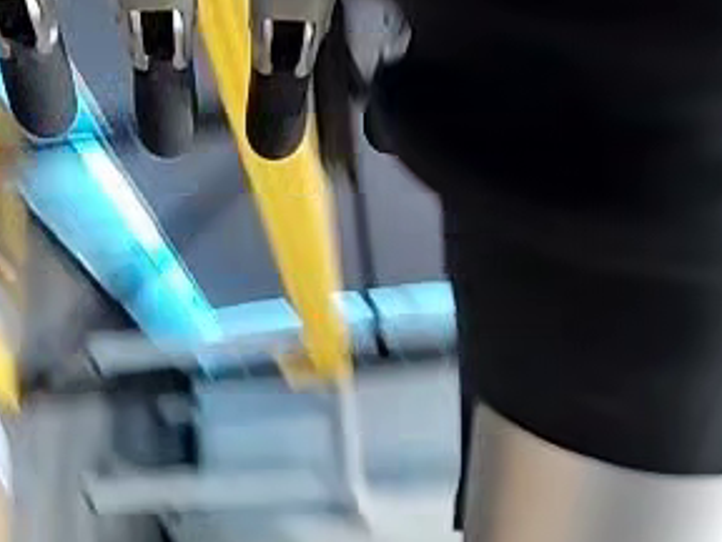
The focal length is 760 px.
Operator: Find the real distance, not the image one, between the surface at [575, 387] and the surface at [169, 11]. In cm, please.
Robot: They're about 10.7 cm apart.
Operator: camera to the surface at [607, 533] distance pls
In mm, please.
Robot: Roughly 105 mm.
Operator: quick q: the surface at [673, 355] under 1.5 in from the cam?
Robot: no
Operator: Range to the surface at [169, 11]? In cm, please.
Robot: I'd say 14.8 cm.
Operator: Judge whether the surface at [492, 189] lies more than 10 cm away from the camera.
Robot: no
